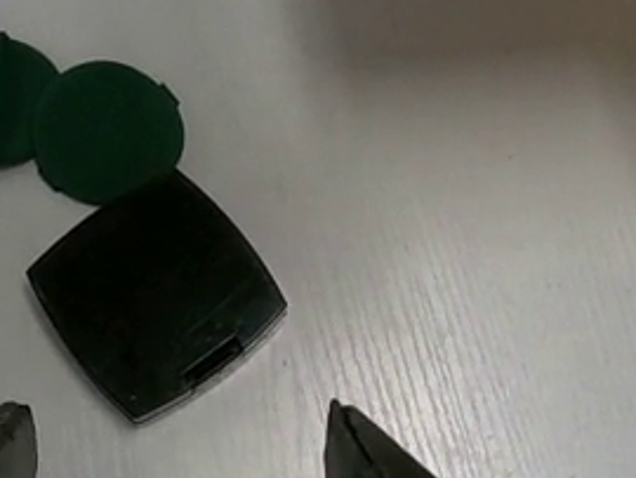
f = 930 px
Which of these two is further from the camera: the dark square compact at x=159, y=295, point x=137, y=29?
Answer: Point x=137, y=29 is the more distant one.
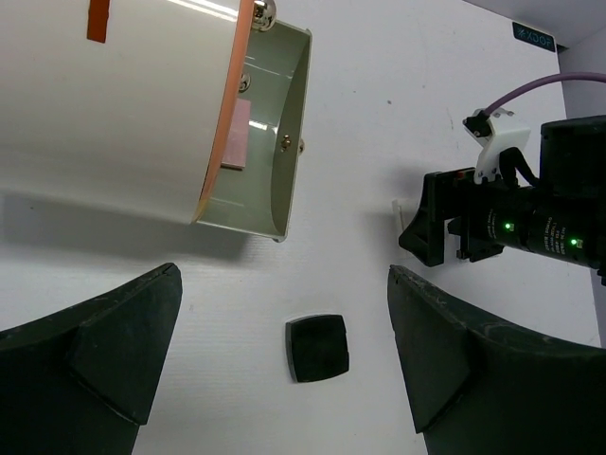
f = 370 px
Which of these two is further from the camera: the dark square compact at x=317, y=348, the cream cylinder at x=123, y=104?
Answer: The dark square compact is the more distant one.
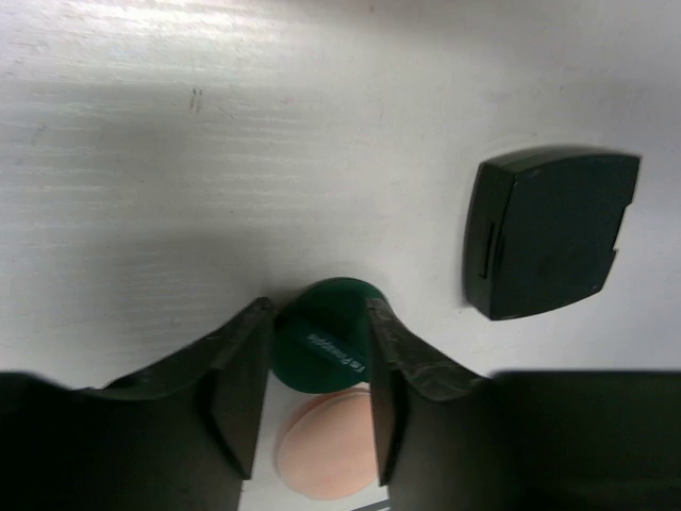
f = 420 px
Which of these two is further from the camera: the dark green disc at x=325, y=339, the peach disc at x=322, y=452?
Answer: The peach disc is the more distant one.
